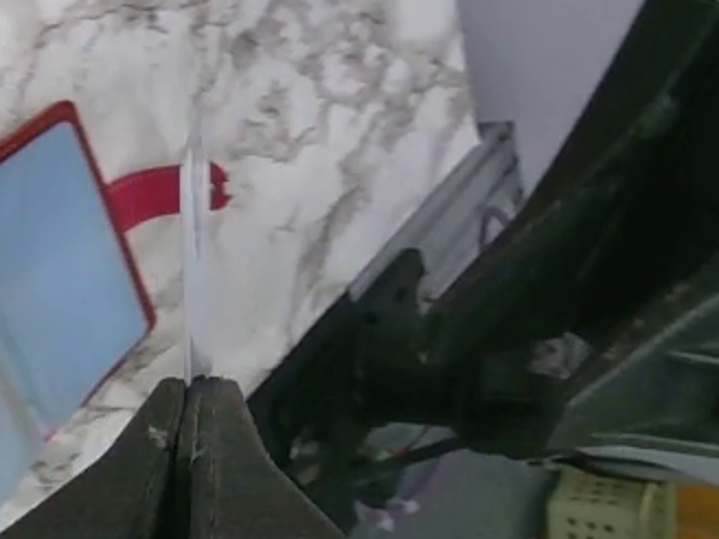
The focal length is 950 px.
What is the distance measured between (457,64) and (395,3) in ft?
0.365

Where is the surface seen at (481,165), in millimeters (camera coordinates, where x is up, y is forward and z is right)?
(81, 763, 92)

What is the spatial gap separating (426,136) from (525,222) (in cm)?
43.2

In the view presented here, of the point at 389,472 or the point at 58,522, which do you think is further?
the point at 389,472

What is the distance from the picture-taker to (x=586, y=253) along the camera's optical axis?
266 mm

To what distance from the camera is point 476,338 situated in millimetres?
245

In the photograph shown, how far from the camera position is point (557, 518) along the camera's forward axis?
2.926ft

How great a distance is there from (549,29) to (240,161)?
37.1cm

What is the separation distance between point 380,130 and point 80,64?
0.274 meters

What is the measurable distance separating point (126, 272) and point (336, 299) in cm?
19.9

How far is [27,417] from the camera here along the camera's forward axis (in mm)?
321

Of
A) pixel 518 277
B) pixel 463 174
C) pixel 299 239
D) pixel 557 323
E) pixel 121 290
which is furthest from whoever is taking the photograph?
pixel 463 174

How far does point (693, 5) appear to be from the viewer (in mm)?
262

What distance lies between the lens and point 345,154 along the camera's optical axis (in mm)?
559

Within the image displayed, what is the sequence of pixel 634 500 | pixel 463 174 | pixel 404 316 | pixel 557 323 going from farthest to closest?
pixel 634 500, pixel 463 174, pixel 404 316, pixel 557 323

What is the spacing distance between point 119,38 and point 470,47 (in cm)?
44.1

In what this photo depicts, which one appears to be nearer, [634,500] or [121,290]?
[121,290]

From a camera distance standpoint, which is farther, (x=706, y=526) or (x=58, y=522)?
(x=706, y=526)

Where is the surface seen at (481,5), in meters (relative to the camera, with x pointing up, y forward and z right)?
(0.204, 0.752, 0.091)

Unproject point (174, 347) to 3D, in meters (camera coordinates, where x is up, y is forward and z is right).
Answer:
(-0.034, 0.415, -0.083)

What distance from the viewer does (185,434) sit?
114mm

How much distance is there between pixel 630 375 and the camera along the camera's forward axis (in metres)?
0.216

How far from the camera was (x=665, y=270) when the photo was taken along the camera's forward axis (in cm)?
27.3
